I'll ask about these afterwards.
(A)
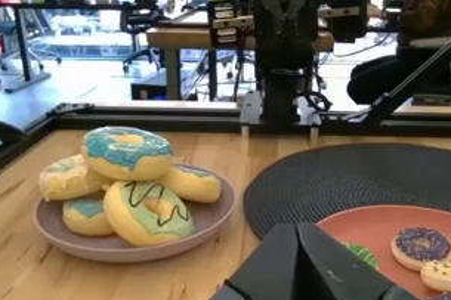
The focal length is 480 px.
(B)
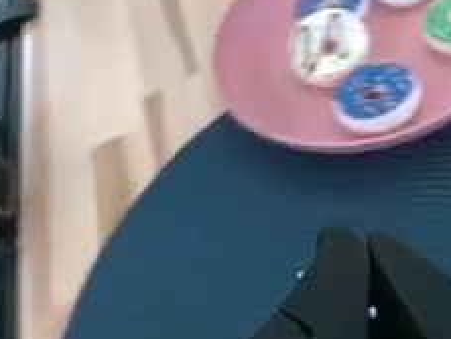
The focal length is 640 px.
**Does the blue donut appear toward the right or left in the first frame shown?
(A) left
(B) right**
A

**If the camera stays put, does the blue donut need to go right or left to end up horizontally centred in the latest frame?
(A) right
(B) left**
B

